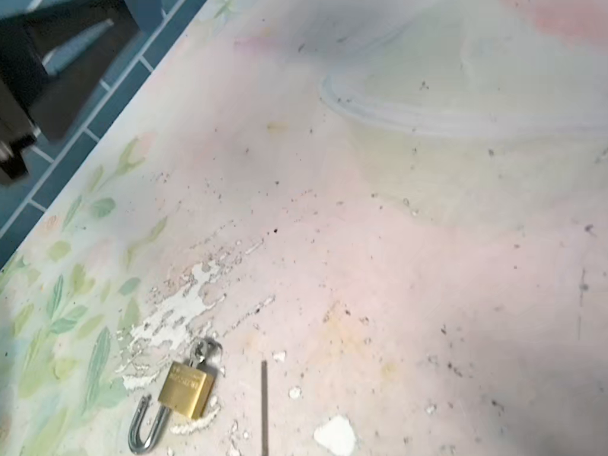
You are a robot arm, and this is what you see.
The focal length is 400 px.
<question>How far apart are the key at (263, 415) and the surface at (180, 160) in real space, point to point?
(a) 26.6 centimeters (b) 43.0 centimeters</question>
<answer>a</answer>
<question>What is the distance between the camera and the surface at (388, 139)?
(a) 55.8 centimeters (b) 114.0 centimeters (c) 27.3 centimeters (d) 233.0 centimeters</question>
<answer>c</answer>
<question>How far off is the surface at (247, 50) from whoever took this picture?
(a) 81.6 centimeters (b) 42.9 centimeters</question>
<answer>b</answer>
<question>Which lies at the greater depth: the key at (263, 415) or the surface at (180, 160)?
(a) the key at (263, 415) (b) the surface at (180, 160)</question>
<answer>b</answer>
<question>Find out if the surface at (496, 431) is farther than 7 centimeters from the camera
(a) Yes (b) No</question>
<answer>a</answer>
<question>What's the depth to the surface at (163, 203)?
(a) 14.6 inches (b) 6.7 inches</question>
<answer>a</answer>
